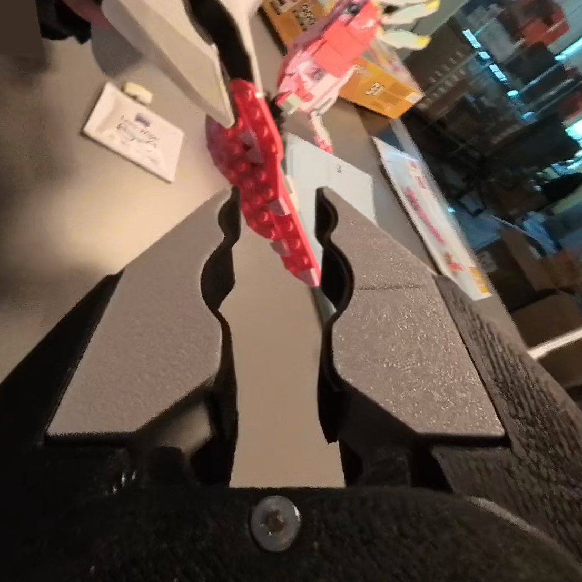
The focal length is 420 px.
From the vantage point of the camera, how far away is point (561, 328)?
2535 mm

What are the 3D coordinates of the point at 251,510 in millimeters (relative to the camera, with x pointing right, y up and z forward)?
(-5, -26, 56)

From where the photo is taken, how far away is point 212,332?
0.270 feet

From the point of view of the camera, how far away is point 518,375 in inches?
3.01

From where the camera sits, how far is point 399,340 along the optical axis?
0.082 metres

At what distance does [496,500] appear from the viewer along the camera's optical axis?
0.061 m

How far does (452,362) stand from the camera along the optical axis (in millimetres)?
78

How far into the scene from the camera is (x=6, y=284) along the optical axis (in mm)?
158

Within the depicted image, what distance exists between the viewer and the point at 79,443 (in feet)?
0.218

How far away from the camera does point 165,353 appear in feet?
0.258
